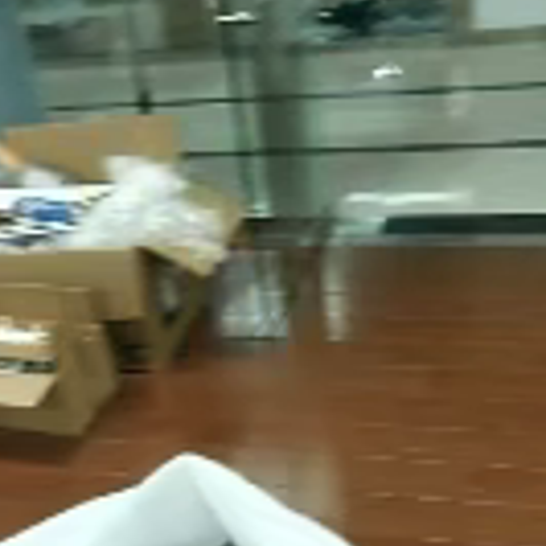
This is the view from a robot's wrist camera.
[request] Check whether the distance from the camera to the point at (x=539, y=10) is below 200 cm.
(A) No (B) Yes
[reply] (B) Yes
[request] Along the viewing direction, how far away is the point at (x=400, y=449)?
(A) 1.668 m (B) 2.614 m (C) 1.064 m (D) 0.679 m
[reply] (C) 1.064 m
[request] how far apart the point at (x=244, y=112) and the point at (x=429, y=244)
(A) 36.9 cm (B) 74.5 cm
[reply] (A) 36.9 cm
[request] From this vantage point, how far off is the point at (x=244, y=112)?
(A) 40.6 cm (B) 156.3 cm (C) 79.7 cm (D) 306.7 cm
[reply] (B) 156.3 cm
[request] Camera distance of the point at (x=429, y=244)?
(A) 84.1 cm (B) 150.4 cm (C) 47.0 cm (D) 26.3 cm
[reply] (B) 150.4 cm
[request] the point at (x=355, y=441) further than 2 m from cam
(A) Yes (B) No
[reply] (B) No
